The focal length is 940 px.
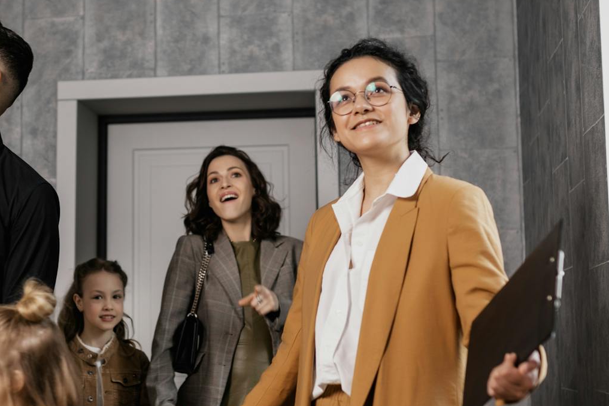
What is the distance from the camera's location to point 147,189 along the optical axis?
12.6 feet

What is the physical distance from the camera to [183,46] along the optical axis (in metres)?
3.62

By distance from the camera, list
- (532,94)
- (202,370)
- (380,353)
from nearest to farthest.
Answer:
(380,353)
(202,370)
(532,94)

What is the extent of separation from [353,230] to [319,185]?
1.81 metres

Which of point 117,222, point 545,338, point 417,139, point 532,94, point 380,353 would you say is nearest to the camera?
point 545,338

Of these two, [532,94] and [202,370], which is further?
[532,94]

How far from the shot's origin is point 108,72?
3633mm

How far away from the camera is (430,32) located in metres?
3.59

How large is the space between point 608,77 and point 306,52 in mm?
1672

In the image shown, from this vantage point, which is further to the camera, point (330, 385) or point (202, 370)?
point (202, 370)

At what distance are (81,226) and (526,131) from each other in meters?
1.70

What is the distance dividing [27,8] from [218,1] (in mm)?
771

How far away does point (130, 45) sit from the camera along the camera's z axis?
3639 mm

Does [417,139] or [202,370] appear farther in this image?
[202,370]

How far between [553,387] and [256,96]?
60.0 inches

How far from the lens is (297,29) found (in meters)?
3.60

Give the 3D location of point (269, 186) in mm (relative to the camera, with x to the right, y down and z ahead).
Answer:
(-141, -65, 3706)

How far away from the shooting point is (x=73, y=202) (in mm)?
3526

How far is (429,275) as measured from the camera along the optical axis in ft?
5.07

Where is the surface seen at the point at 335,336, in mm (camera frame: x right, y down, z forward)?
(53, 230, 1633)

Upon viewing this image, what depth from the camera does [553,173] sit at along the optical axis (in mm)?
2846

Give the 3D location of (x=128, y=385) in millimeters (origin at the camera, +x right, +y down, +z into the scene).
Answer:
(-528, 549, 2783)

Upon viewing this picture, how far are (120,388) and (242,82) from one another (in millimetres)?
1338
